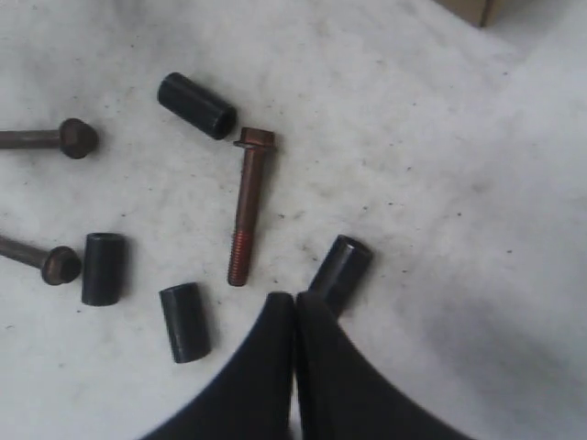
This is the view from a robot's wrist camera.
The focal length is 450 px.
**Give an estimate of the distance between the spot at pixel <130, 423> and the spot at pixel <540, 354>.
[a] 292 millimetres
[b] 130 millimetres
[c] 194 millimetres**
c

**What's the distance to the spot at pixel <130, 81> from the camera position?
[a] 226 millimetres
[b] 118 millimetres
[c] 432 millimetres**
a

**How much distance separates the camera from the spot at pixel <555, 247>?
[a] 36 millimetres
[b] 177 millimetres
[c] 105 millimetres
[d] 62 millimetres**
b

**How far is the spot at pixel <173, 279> from me, looking through this camera?
[a] 409 millimetres
[b] 222 millimetres**
b

**How far off is the spot at pixel <540, 354> from whoever took this picture?
[a] 89 millimetres
[b] 179 millimetres
[c] 358 millimetres**
b

**Compute the depth of the spot at pixel <13, 206> in camera coordinates.
[a] 246 millimetres
[b] 139 millimetres
[c] 437 millimetres
[d] 777 millimetres**
a

